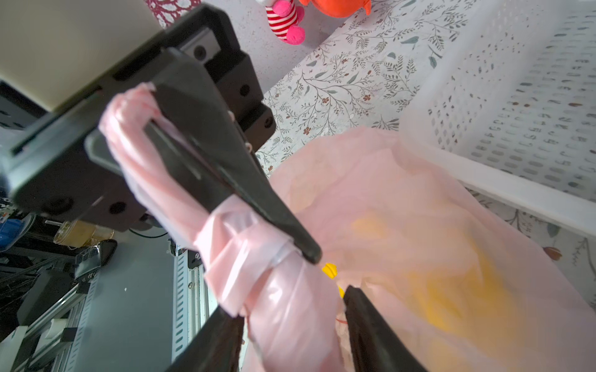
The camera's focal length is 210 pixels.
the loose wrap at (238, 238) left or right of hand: Left
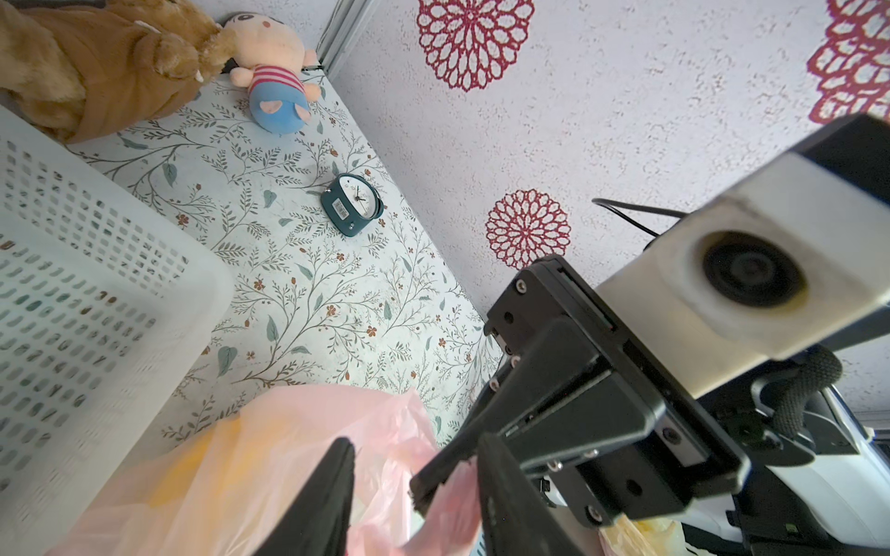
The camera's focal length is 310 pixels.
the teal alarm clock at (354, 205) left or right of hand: Left
